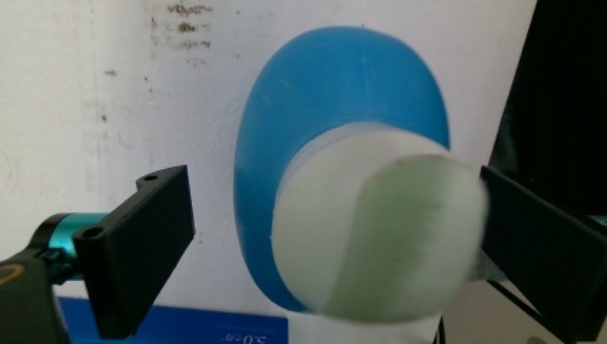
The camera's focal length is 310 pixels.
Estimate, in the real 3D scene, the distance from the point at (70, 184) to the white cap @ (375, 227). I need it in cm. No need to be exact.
27 centimeters
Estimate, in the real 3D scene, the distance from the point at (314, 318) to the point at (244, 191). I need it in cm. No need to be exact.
24 centimeters
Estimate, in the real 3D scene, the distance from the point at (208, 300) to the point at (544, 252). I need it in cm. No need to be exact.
25 centimeters
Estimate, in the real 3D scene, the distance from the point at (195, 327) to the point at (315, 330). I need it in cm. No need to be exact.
11 centimeters
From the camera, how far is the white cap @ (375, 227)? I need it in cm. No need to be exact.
4 centimeters
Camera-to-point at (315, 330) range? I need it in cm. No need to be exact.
28 centimeters
